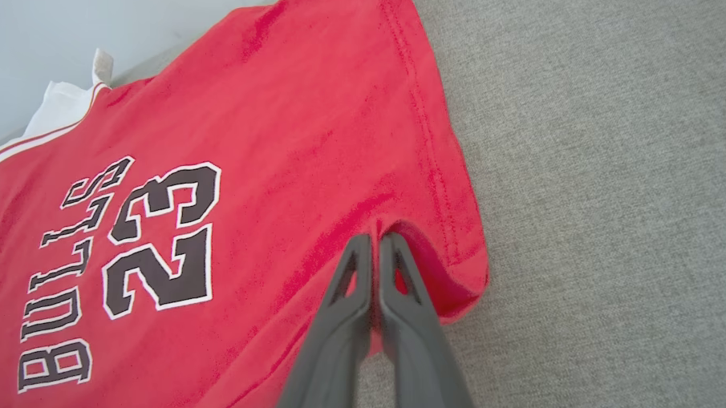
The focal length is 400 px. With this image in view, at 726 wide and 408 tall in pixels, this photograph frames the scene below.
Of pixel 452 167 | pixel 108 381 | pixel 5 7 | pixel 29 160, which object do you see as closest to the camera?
pixel 452 167

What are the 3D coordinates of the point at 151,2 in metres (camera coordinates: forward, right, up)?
(0.504, -0.256, 0.245)

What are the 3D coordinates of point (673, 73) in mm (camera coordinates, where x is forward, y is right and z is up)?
(169, 141, 60)

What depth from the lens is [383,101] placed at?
221mm

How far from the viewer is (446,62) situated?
0.728 ft

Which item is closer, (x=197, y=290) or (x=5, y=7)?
(x=197, y=290)

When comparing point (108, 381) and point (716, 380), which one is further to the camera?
point (108, 381)

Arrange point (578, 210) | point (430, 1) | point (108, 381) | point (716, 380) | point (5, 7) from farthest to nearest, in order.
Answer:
point (5, 7) > point (430, 1) > point (108, 381) > point (578, 210) > point (716, 380)

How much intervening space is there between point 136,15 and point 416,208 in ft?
1.678

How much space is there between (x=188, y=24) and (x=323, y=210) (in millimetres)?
451

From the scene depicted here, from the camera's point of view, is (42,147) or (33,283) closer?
(33,283)

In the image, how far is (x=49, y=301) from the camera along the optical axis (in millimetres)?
258

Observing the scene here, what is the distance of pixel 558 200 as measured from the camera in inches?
6.44

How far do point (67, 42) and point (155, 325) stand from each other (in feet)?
1.661

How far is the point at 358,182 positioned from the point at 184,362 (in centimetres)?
12.8

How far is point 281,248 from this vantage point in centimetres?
20.5

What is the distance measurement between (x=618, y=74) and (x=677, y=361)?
0.424 feet

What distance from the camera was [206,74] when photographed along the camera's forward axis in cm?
30.2

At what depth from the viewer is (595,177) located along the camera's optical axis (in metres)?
0.162

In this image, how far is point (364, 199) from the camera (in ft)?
0.632

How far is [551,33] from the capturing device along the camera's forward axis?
0.204 m

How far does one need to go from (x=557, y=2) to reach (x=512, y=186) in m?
0.116

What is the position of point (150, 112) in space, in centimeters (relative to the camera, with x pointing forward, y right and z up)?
(31.4, -16.2, 6.9)
